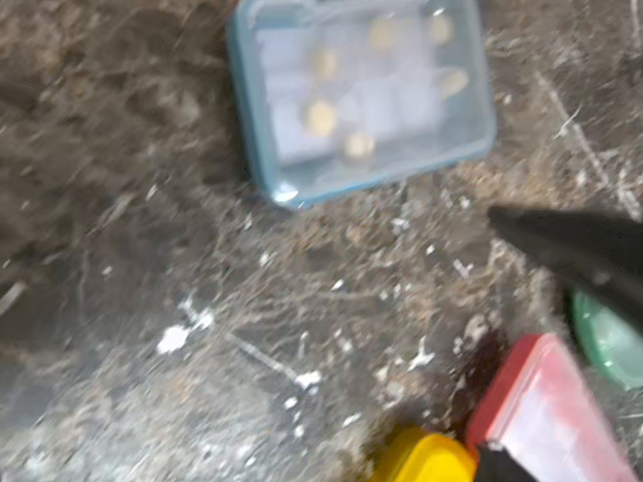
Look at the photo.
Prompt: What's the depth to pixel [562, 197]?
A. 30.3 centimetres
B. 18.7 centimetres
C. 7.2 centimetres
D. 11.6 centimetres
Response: A. 30.3 centimetres

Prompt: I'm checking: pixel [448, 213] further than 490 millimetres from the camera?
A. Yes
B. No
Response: B. No

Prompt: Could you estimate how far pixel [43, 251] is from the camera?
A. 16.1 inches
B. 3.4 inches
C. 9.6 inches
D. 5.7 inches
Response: D. 5.7 inches

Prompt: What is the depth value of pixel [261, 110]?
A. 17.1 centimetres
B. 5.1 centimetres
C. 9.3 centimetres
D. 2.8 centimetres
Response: A. 17.1 centimetres

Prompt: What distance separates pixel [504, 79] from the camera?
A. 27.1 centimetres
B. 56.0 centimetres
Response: A. 27.1 centimetres

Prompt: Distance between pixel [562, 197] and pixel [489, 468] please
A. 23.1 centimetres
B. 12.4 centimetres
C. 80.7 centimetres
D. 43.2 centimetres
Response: A. 23.1 centimetres

